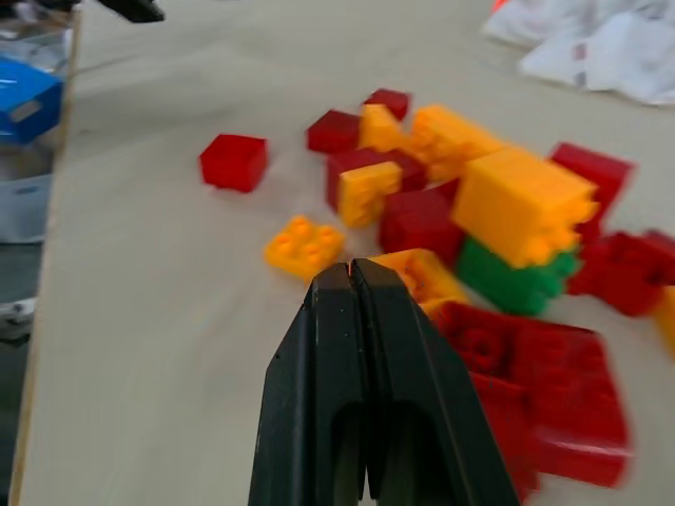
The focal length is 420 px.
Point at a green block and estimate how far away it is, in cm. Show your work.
Pixel: (517, 279)
Endpoints: (458, 271), (565, 284)
Span in the image = √((565 − 458)² + (284 − 271)²) = 108 px
True span ≈ 4.6 cm
Distance = focal length × true span ÷ span in the image = 420 × 4.6 ÷ 108 = 17.9 cm
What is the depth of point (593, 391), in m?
0.137
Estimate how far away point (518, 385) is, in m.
0.139
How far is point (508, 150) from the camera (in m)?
0.176
